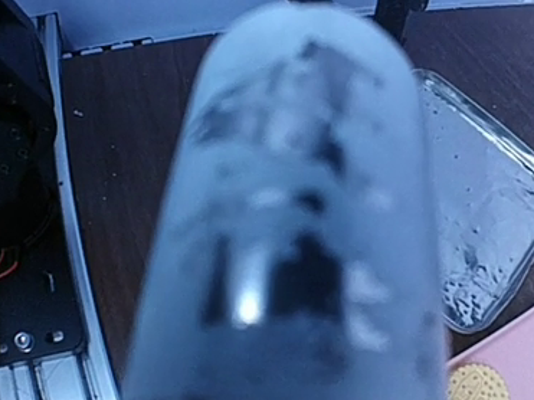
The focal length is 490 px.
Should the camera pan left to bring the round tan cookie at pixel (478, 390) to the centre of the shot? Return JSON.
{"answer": "no"}

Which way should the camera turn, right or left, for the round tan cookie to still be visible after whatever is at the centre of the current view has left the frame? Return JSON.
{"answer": "right"}

